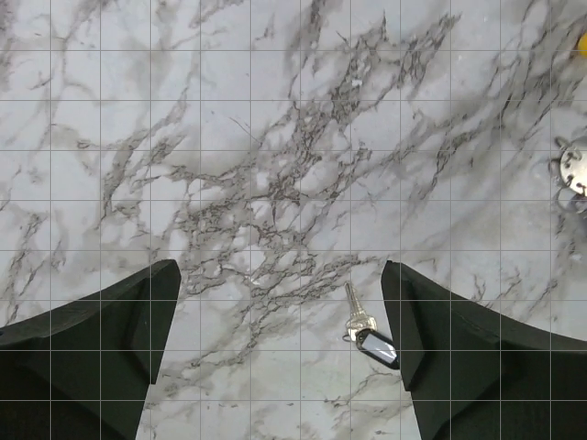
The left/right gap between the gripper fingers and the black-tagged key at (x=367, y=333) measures 68 mm right.
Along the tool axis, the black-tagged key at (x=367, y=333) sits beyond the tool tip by 46 mm.
